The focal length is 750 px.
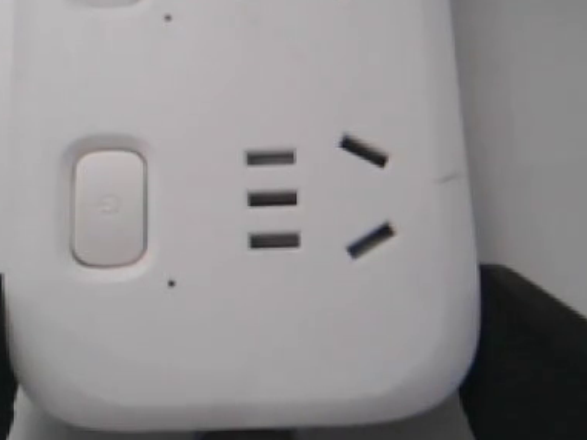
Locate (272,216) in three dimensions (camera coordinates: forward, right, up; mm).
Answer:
(114, -3, 1)

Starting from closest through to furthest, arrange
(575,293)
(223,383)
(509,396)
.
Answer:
(509,396) < (223,383) < (575,293)

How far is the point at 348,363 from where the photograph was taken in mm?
111

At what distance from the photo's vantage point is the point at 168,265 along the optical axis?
0.11 metres

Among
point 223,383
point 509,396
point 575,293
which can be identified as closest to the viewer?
point 509,396

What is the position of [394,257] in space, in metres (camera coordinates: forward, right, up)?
(0.114, 0.015, -0.005)

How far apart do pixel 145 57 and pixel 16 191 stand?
2.9cm

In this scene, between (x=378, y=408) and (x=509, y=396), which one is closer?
(x=509, y=396)

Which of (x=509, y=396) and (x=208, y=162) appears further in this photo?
(x=208, y=162)

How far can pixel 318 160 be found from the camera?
0.12 m

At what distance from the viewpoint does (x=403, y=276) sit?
114 millimetres

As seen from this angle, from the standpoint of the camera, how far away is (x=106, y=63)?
0.380 ft

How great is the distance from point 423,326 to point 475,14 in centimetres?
7.6

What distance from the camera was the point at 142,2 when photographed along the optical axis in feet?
0.38

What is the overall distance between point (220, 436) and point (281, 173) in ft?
0.17

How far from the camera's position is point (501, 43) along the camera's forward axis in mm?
150

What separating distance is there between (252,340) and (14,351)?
0.03 m

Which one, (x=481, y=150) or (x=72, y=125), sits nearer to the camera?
(x=72, y=125)

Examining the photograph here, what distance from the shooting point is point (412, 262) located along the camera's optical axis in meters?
0.11

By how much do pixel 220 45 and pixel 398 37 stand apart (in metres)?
0.03

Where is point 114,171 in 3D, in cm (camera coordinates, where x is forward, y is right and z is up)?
(11.4, -2.7, 0.7)

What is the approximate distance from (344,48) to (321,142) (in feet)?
0.05

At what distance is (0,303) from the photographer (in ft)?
0.36
